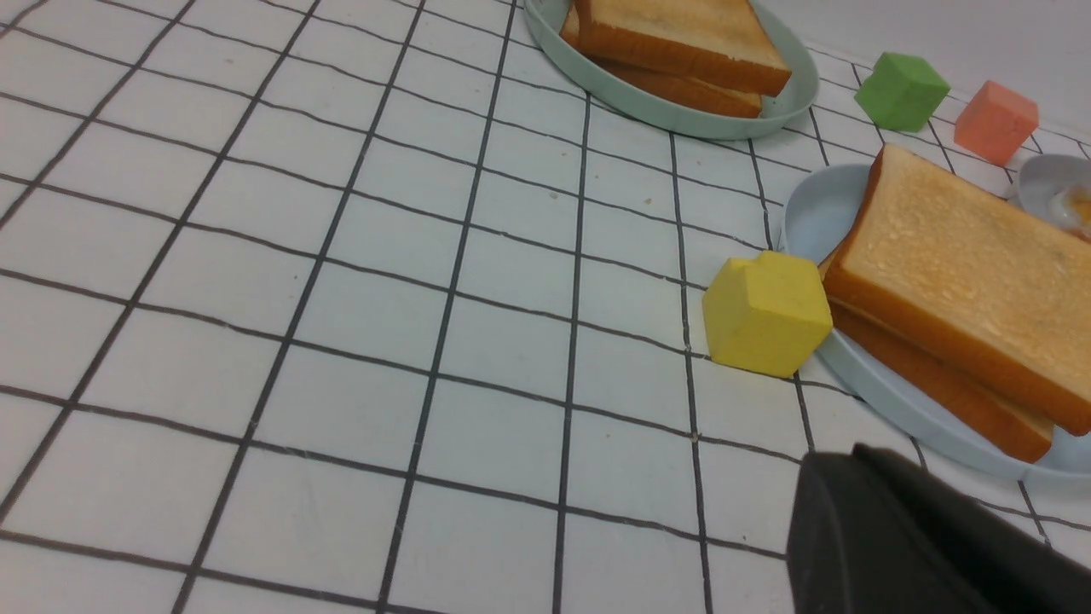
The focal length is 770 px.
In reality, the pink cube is 4.3 cm wide.
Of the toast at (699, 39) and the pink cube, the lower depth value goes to the toast.
